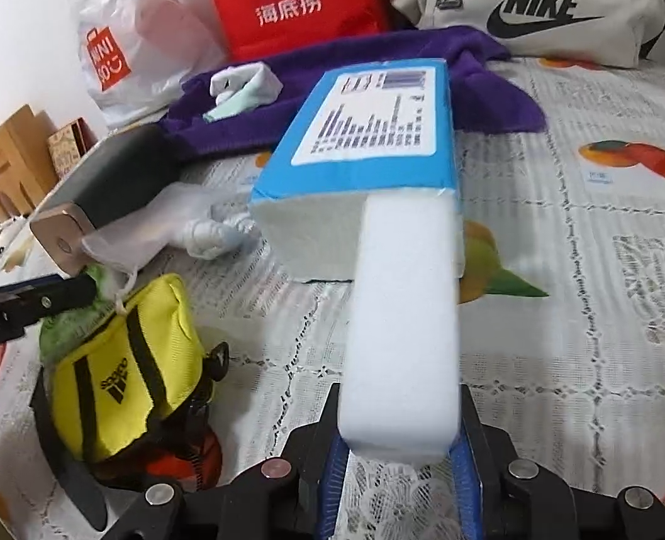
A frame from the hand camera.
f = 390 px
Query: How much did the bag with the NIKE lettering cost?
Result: I can't tell its price from the photo.
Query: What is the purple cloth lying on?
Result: The patterned white tablecloth
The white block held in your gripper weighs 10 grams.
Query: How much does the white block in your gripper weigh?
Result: The white block in my gripper weighs 10 grams.
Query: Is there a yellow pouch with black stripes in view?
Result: Yes, there is.
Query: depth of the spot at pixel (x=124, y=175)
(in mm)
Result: 269 millimetres
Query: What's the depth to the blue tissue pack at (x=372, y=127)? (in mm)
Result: 175 millimetres
